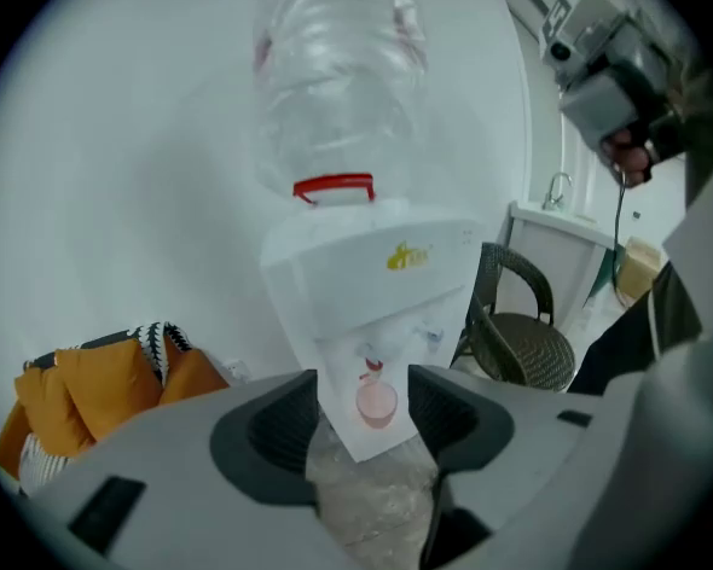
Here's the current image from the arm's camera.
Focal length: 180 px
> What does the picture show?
A white water dispenser with a large clear bottle on top stands in front of a gripper's jaws in a bright room.
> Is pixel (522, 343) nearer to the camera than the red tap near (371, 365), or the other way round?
The red tap near (371, 365)
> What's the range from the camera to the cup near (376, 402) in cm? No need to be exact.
36 centimetres
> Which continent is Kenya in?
Africa
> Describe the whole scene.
A gripper with dark ribbed fingers is in front of a white water dispenser against a pale wall. Orange cushions are on the left, and a dark woven chair stands on the right near a counter with a tap. Someone's hand is holding a device at the upper right.
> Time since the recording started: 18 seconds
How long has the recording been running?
18 seconds
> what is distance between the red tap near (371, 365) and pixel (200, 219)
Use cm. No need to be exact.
50 centimetres
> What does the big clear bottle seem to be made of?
Clear plastic
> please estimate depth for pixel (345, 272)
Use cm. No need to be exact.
18 centimetres
